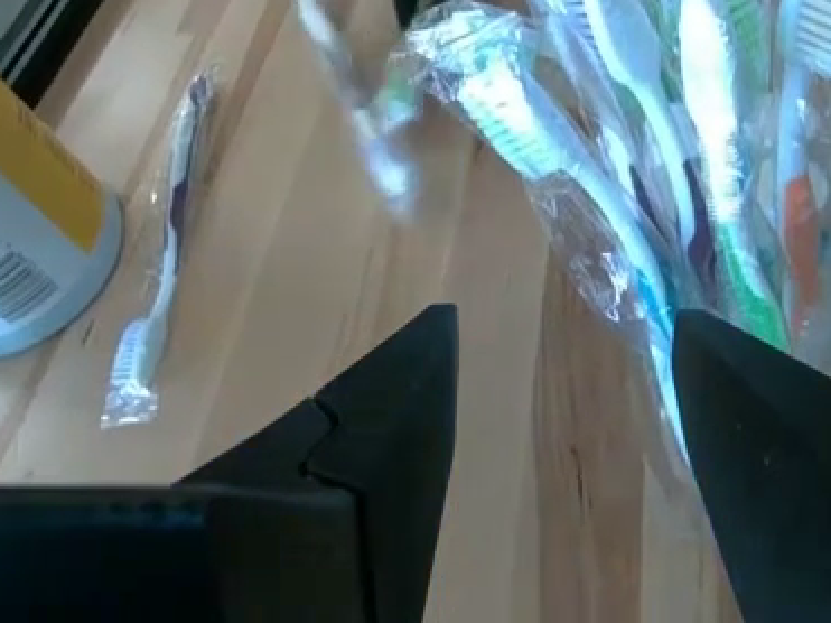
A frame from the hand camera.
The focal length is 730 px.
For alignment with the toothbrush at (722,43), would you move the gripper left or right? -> Confirmed: right.
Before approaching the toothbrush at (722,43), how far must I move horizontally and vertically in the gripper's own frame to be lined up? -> It's 3.6 centimeters right and 4.0 centimeters up in the gripper's frame.
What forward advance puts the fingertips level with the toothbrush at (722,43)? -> 5.8 centimeters forward.
